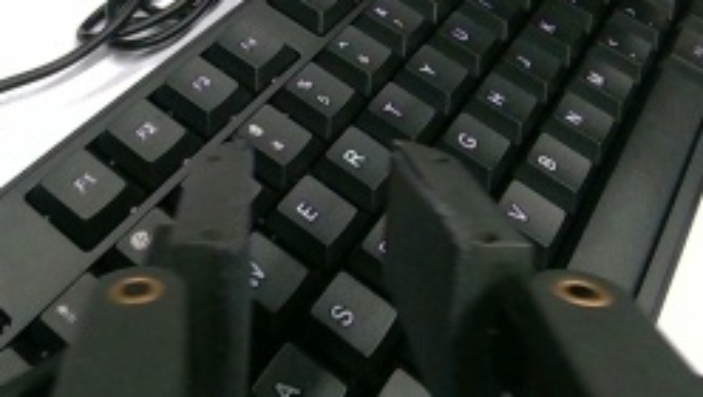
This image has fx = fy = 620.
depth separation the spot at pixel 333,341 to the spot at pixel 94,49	3.5 centimeters.
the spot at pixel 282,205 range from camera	13.4 centimeters.
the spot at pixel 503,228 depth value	7.9 centimeters.
